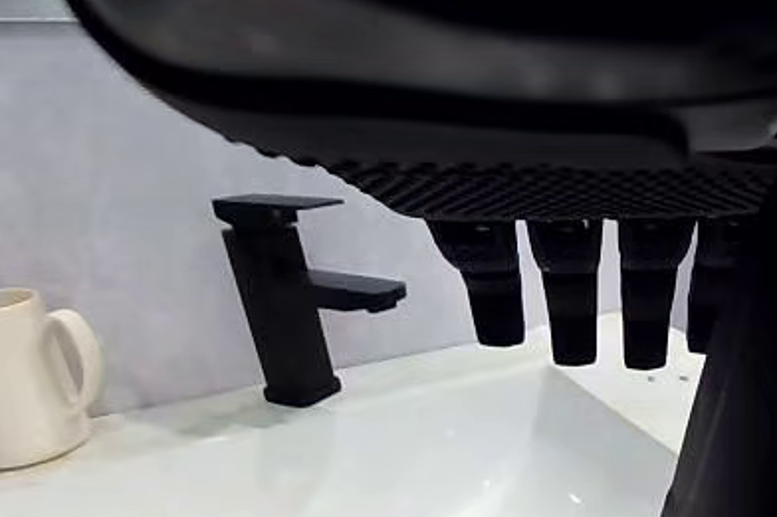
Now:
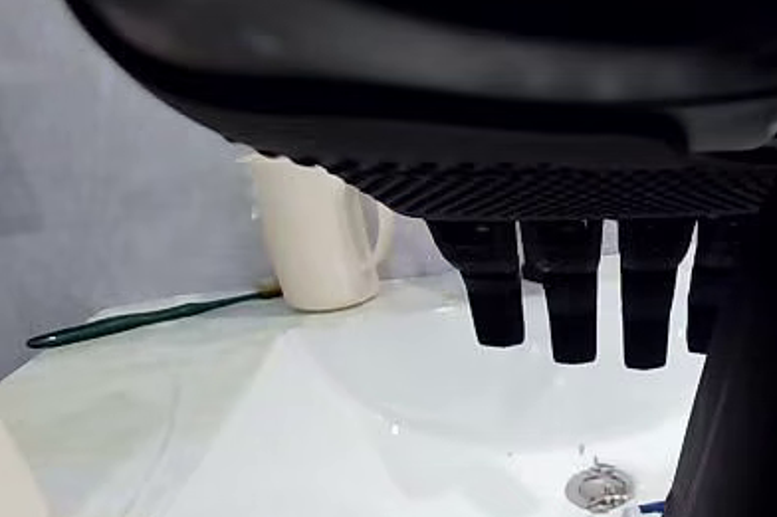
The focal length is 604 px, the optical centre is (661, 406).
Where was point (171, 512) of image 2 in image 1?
out of view
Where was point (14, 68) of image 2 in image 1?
out of view
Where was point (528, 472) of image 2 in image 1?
out of view
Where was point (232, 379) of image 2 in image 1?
out of view
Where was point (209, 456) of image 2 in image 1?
out of view
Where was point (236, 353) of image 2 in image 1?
out of view
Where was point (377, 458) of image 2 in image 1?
out of view
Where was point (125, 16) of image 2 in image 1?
on the gripper
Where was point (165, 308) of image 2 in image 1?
out of view
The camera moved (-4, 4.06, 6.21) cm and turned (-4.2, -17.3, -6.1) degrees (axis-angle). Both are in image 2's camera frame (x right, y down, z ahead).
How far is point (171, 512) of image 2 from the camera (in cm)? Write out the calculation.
In image 1: out of view, so can't triangulate
Depth: about 26.8 cm
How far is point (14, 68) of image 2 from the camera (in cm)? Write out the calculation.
In image 1: out of view, so can't triangulate
Depth: about 42.4 cm
